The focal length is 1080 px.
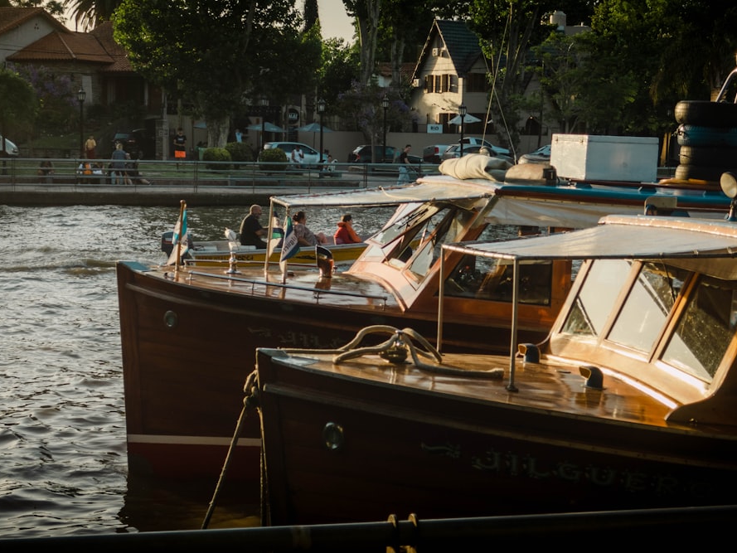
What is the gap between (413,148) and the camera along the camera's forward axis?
6412 cm

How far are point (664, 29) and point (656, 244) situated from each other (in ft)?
153

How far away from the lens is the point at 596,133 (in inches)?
2259

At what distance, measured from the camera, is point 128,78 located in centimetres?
6494

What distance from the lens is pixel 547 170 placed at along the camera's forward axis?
1087cm

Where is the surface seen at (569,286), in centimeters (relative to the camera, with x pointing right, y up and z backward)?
(184, -9, -987)

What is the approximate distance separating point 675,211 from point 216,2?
43.9 meters

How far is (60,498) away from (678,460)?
6358 mm

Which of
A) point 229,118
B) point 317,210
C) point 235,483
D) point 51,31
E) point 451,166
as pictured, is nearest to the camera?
point 235,483

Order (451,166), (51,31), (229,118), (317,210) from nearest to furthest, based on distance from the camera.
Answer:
(451,166)
(317,210)
(229,118)
(51,31)

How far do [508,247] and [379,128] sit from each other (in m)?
56.4

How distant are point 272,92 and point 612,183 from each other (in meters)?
42.6

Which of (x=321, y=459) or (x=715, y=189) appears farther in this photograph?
(x=715, y=189)

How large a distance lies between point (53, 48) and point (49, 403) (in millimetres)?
54836

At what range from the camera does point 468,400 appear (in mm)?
6062

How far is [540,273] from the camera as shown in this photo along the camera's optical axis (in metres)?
9.88

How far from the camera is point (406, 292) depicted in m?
10.4

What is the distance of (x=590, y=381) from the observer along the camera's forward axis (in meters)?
6.64

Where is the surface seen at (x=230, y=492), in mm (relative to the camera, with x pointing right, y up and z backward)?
(-1307, -2043, -10172)

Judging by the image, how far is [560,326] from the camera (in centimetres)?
812

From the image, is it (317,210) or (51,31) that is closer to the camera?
(317,210)

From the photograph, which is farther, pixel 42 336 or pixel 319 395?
pixel 42 336

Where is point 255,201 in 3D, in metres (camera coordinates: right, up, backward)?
(-3.76, 2.49, -35.97)
